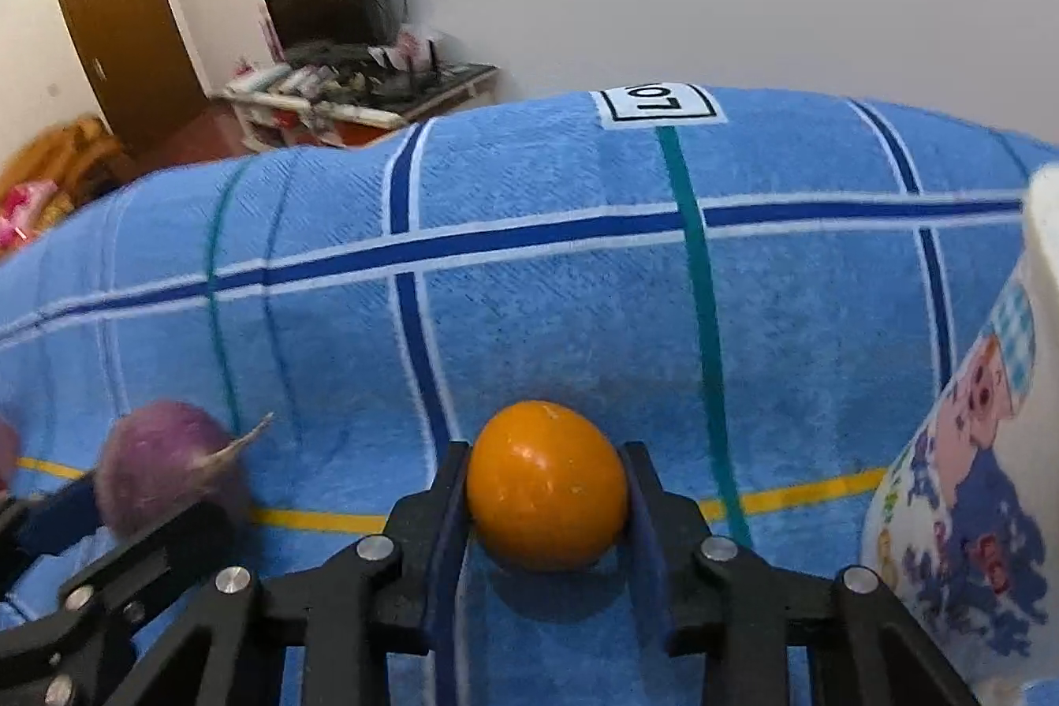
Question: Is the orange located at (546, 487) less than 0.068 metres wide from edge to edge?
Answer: yes

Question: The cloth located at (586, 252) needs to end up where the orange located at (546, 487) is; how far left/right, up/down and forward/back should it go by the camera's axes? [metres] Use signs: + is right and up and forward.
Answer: [-0.011, -0.052, -0.033]

